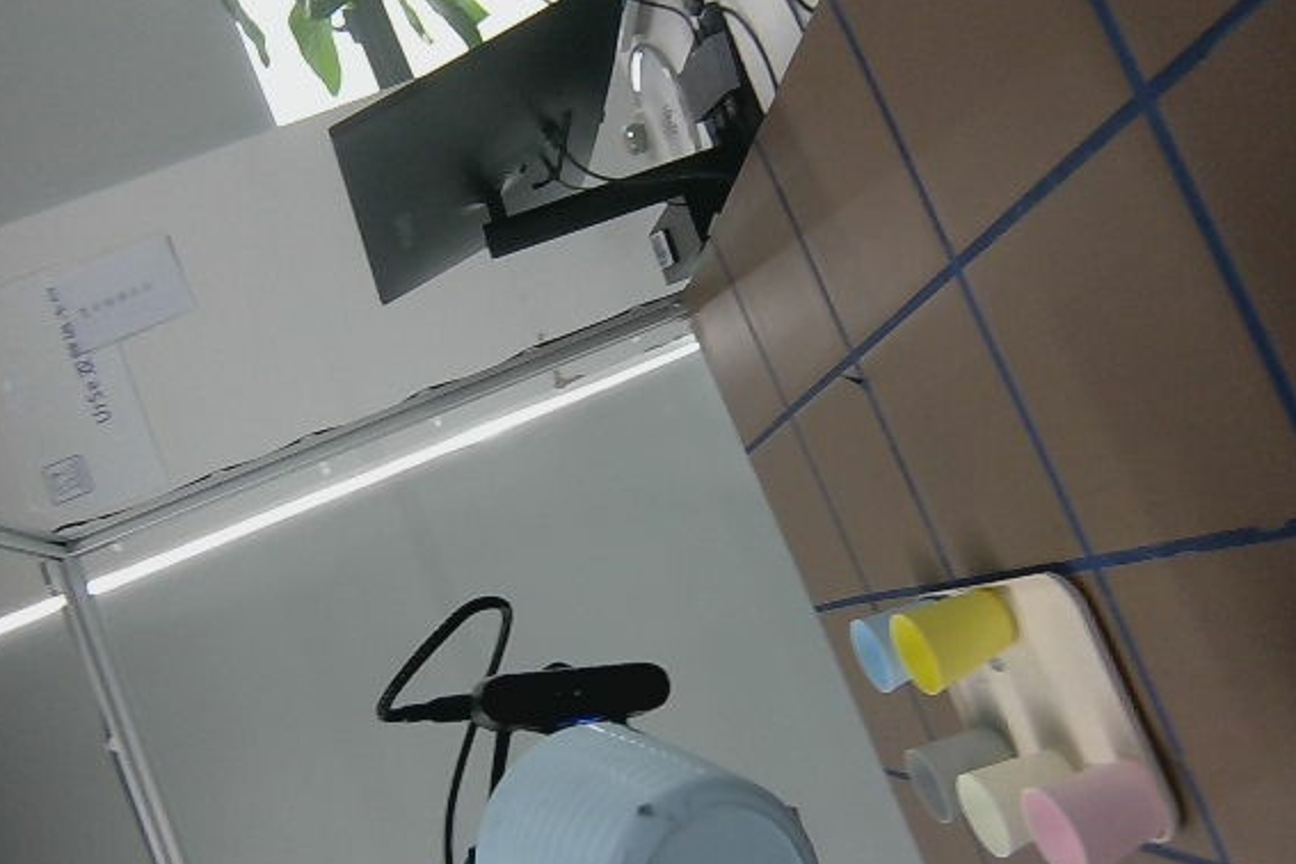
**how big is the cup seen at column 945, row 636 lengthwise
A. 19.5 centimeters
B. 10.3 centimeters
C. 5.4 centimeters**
B

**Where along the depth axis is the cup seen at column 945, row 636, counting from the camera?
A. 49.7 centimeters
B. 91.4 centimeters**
B

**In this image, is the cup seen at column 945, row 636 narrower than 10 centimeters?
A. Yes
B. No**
A

